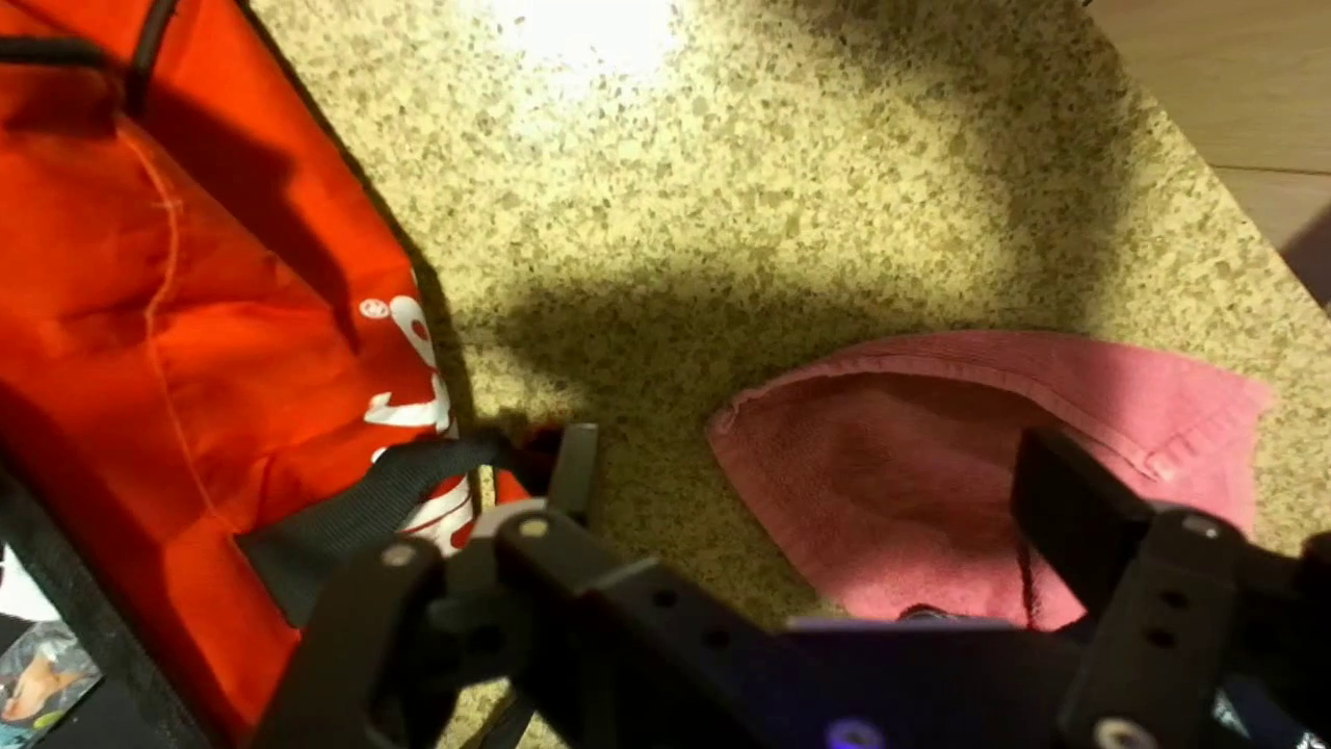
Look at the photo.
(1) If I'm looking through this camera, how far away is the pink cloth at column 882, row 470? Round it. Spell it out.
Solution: Thirty-six centimetres.
